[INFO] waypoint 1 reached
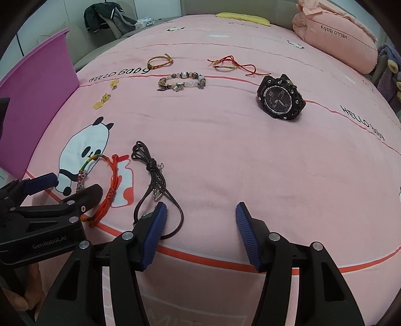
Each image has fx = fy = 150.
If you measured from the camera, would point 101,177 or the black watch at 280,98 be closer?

point 101,177

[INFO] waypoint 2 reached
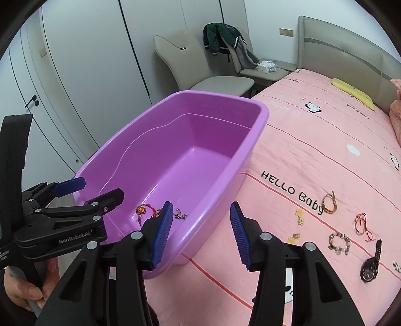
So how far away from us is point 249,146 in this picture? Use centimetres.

20.5 centimetres

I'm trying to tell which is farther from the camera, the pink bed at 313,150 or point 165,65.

point 165,65

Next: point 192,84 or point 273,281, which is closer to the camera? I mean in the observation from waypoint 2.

point 273,281

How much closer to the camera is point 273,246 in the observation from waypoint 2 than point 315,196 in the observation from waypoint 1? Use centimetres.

4.8 centimetres

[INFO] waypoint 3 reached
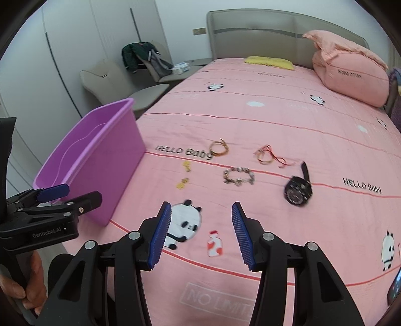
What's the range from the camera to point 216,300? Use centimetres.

20.0 centimetres

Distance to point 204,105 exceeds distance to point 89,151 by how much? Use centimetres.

39.6 centimetres

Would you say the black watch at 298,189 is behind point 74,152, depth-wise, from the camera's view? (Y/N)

N

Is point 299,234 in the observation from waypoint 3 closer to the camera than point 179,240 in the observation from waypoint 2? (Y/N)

N

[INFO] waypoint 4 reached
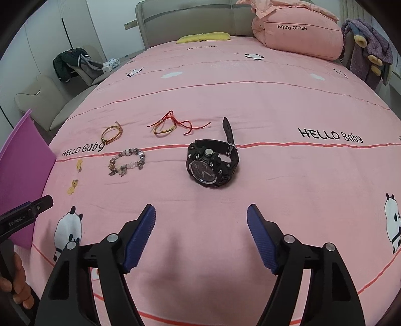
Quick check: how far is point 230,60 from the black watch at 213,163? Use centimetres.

57.4 centimetres

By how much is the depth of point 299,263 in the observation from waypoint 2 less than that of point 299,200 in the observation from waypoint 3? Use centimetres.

22.1 centimetres

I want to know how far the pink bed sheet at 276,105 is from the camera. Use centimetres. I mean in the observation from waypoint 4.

28.8 centimetres

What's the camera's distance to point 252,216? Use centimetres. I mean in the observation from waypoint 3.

29.8 centimetres

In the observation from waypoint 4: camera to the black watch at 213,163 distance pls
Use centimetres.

17.4 centimetres

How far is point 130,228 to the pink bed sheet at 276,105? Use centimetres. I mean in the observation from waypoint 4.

34.1 centimetres

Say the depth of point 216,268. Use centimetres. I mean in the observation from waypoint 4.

13.8 centimetres

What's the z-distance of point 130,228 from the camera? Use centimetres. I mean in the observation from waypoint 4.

8.2 centimetres

